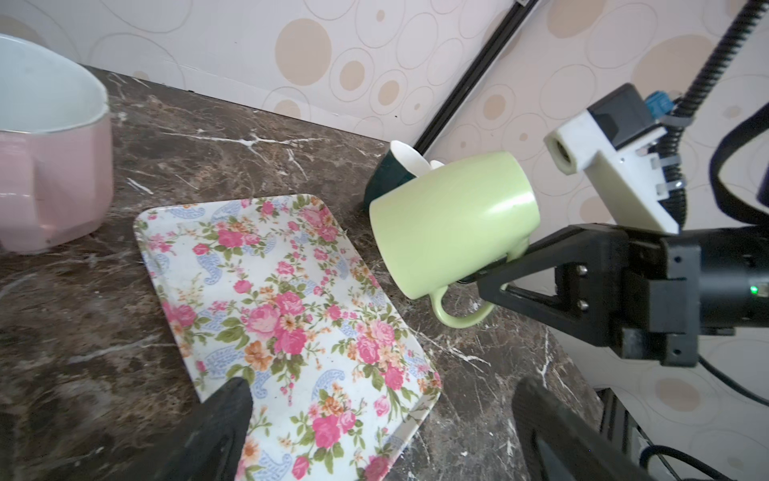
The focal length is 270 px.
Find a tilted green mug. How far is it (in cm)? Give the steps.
Pixel: (451, 224)
Edge pixels: (403, 293), (482, 154)
Size in pixels = √((482 − 403)² + (293 − 154)²) = 160 px
Physical size ≈ 11.0 cm
Depth = focal length × physical size / size in pixels = 270 × 11.0 / 160 = 18.6 cm
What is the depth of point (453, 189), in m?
0.184
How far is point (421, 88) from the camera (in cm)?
68.1
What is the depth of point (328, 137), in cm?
55.1
